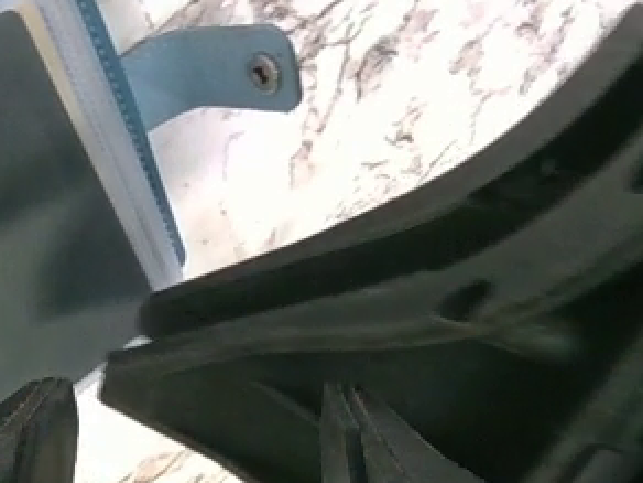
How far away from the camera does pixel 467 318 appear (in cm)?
13.7

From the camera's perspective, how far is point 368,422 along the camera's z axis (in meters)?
0.122

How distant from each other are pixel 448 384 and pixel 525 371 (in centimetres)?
1.3

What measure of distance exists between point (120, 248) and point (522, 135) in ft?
0.303

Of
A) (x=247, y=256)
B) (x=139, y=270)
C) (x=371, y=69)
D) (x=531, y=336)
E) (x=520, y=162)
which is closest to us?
(x=531, y=336)

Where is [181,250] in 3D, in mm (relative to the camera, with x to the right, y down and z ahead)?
(-41, 3, 247)

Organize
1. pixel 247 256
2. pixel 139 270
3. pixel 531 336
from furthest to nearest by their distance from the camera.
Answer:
pixel 247 256
pixel 139 270
pixel 531 336

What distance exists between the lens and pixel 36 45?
0.549ft

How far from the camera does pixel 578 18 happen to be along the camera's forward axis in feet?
1.443

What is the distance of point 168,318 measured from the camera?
0.189 m

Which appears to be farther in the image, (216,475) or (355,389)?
(216,475)

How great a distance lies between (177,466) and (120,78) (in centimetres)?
13.2

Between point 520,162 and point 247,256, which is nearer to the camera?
point 520,162

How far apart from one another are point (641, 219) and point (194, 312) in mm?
99

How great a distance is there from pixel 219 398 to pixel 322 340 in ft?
0.088

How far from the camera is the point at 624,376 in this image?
0.128 meters

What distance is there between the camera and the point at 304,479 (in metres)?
0.169

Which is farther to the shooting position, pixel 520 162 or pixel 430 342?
pixel 520 162

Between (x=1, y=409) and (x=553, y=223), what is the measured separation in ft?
0.288

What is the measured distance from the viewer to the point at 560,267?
0.127 m

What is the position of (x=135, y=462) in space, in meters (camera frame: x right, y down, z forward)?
(-0.057, 0.068, 0.258)

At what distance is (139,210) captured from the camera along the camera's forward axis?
0.200 m

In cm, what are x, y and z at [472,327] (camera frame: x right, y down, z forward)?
(2.3, 1.3, 13.4)
